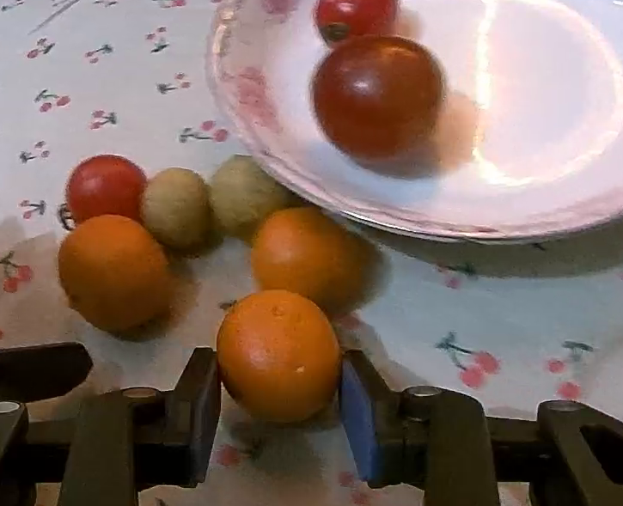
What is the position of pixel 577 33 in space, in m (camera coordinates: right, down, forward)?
(0.104, -0.083, 0.220)

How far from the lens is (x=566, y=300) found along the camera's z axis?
177mm

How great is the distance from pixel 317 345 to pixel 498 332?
0.067 m

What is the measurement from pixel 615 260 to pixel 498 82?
0.078 m

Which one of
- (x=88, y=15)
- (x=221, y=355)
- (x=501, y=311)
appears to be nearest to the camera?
(x=221, y=355)

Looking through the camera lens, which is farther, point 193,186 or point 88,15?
point 88,15

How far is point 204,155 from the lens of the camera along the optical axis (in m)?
0.228

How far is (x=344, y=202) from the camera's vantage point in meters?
0.168

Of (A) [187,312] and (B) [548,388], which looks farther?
(A) [187,312]

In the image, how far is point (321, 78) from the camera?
18.9cm

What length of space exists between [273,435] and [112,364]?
56mm

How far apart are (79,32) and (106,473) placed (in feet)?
0.848

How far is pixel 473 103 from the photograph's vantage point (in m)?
0.214

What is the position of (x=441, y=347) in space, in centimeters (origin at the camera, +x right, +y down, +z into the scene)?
(3.6, 2.7, 17.6)

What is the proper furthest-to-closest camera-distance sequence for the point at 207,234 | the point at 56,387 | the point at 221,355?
1. the point at 207,234
2. the point at 56,387
3. the point at 221,355

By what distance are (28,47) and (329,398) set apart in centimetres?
23.9

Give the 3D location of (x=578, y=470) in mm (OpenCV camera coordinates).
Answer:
(34, 28, 72)

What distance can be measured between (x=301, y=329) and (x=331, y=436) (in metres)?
0.048

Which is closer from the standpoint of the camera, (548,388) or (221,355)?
(221,355)

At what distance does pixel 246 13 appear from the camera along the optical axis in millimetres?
225

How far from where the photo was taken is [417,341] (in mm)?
178

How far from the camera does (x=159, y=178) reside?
0.638 ft

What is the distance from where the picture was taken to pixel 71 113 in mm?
249
